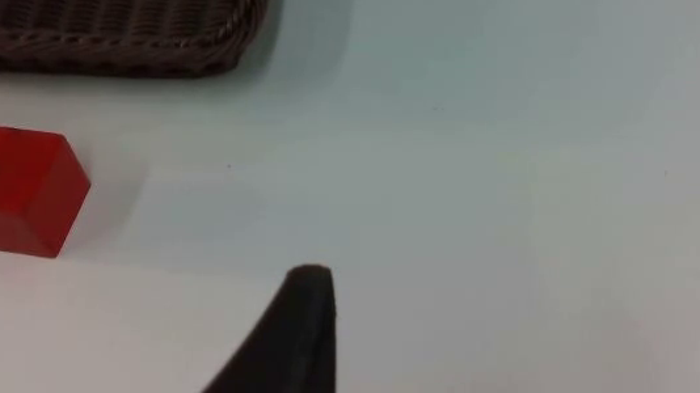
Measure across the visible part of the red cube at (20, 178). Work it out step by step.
True size ≈ 6.6 cm
Edges: (10, 252), (27, 130)
Size in pixels = √((27 - 10)² + (252 - 130)²) = 123 px
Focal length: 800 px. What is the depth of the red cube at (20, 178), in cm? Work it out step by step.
Depth = focal length × true size / size in pixels = 800 × 6.6 / 123 = 42.9 cm
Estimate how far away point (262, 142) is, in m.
0.477
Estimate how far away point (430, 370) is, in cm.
38.7
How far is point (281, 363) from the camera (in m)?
0.088
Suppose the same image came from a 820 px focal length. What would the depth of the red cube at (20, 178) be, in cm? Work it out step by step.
Depth = focal length × true size / size in pixels = 820 × 6.6 / 123 = 44.0 cm
